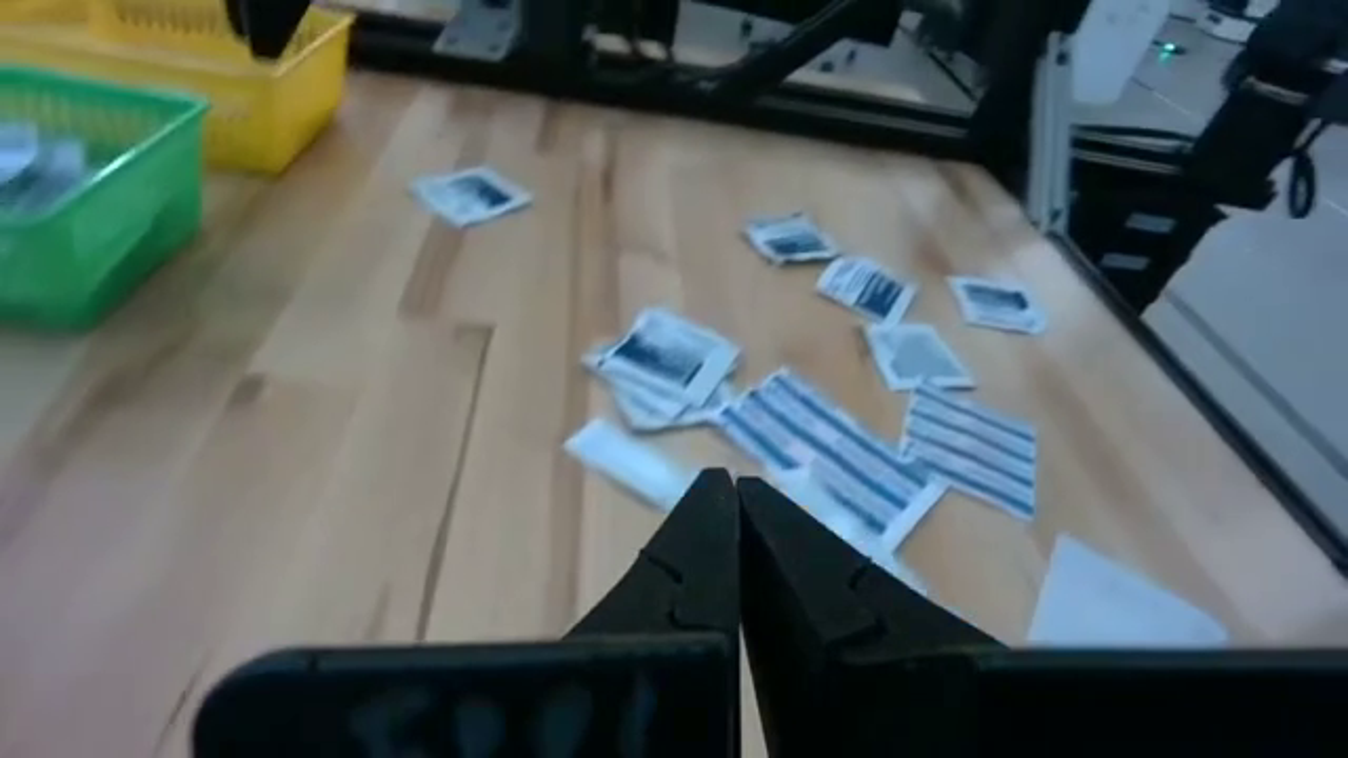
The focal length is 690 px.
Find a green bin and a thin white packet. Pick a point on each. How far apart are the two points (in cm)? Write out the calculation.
Green bin: at (81, 249), depth ≈ 23.7 cm
Thin white packet: at (858, 285), depth ≈ 38.5 cm
Difference in the image plane ≈ 31.1 cm
Depth difference = 38.5 − 23.7 = 14.8 cm
Total distance = √(difference in the image plane² + depth difference²) = √(31.1² + 14.8²) = 34.4 cm
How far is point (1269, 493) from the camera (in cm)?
31.5
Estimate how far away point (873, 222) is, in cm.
45.1
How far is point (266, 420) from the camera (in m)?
0.243
